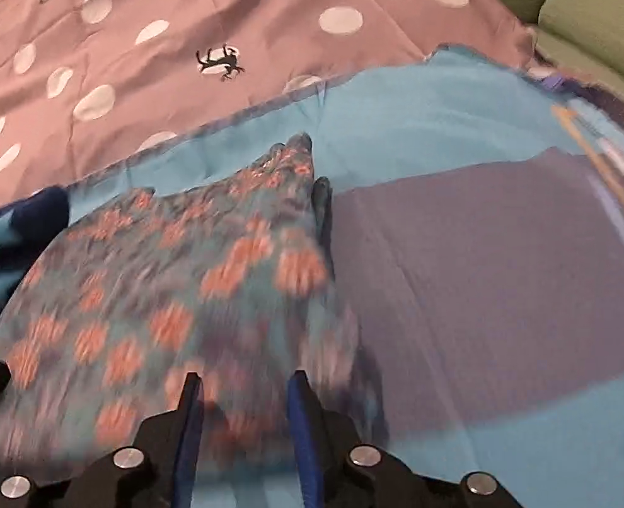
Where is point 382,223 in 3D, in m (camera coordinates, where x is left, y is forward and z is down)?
(-0.039, 0.214, -0.017)

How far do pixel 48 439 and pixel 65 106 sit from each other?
1.971 feet

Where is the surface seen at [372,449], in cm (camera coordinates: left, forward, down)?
(-1.5, 7.8, 4.3)

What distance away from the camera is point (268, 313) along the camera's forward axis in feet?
0.44

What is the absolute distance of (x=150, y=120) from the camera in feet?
1.54

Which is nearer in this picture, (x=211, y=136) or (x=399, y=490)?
(x=399, y=490)

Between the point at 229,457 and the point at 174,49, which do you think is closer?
the point at 229,457

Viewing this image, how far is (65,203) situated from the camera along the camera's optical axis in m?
0.30

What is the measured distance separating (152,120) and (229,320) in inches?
16.93

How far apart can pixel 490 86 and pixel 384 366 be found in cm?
30.7

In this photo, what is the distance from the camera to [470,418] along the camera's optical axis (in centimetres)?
12.9

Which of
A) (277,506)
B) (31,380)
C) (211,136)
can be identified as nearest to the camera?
(277,506)

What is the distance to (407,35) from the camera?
0.49 metres

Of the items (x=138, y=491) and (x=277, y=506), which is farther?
(x=277, y=506)

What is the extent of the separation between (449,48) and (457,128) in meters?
0.20

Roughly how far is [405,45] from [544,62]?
19.7cm

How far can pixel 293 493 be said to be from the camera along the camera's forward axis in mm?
114

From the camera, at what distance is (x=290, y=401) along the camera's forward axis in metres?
0.10

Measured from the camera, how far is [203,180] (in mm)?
396

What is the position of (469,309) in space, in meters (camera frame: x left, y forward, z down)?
(-0.072, 0.165, 0.023)

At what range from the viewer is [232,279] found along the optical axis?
0.486ft

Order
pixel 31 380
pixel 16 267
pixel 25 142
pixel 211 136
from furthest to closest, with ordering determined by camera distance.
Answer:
pixel 25 142, pixel 211 136, pixel 16 267, pixel 31 380

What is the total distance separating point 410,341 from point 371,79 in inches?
13.47
